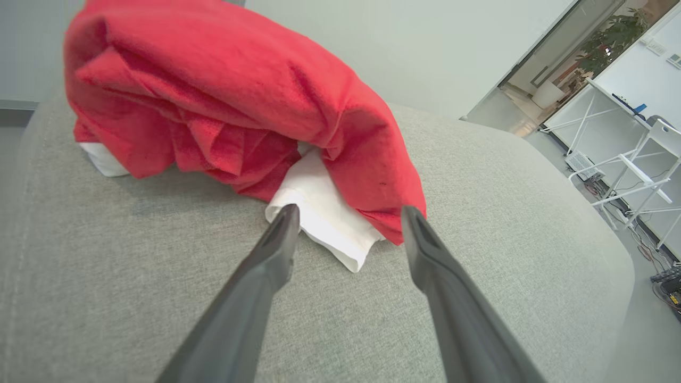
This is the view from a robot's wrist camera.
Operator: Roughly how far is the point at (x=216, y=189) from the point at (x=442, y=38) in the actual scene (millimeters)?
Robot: About 767 millimeters.
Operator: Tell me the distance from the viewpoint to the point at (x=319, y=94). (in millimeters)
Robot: About 122 millimeters.
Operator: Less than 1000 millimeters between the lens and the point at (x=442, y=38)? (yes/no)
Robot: Yes.
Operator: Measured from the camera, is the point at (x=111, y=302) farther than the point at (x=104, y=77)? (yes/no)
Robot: Yes.
